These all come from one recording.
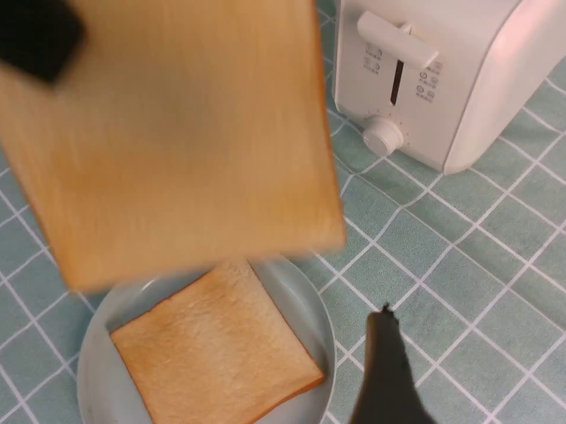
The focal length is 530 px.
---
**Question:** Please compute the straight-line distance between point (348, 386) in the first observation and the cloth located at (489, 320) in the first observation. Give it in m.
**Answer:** 0.116 metres.

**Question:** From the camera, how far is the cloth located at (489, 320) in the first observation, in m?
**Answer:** 0.399 metres.

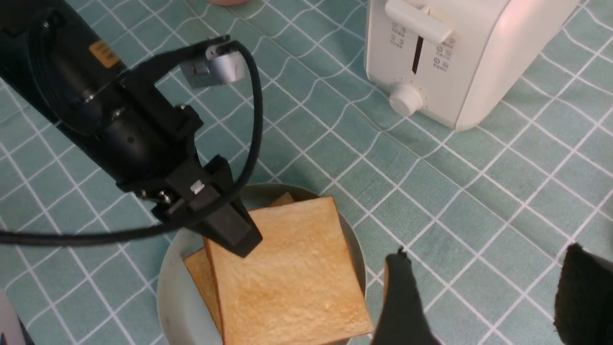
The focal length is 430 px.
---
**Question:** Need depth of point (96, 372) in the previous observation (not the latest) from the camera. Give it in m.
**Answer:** 0.396 metres.

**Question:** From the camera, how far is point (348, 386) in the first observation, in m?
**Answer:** 0.387 metres.

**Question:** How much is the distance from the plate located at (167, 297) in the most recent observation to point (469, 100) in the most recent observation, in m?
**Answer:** 0.322 metres.

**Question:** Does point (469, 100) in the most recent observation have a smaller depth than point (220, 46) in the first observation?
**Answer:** No.

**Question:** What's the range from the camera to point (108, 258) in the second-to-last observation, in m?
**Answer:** 0.196 metres.

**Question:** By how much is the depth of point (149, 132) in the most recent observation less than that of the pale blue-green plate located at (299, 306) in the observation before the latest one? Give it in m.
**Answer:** 0.143 metres.

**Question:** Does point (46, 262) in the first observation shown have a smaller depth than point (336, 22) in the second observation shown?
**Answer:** Yes.

